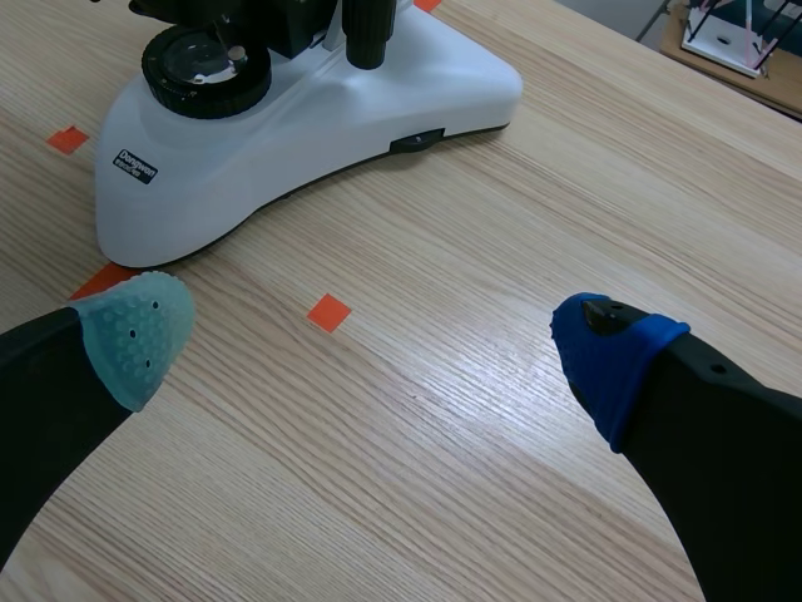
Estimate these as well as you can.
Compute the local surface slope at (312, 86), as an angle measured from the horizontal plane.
33°.
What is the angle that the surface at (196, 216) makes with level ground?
76°.
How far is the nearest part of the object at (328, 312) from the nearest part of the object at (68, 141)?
19.6 cm.
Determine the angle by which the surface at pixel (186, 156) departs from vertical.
66°.
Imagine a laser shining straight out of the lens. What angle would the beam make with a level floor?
64°.
